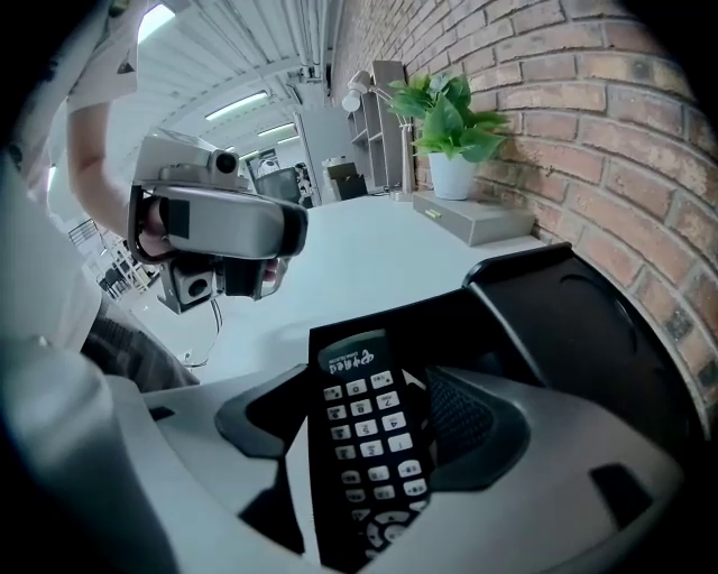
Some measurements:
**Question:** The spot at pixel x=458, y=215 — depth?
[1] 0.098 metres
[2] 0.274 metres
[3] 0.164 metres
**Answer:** 2

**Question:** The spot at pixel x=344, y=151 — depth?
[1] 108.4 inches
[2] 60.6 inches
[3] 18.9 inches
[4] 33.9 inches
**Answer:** 2

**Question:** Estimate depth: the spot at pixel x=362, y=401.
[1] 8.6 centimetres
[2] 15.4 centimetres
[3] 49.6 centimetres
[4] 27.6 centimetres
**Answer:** 1

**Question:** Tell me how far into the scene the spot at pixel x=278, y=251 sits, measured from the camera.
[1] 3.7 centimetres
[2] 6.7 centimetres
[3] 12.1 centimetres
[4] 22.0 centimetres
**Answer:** 2

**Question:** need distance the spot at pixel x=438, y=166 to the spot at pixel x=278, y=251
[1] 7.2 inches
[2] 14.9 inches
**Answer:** 2

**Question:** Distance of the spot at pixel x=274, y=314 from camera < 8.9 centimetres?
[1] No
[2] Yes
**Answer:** 1

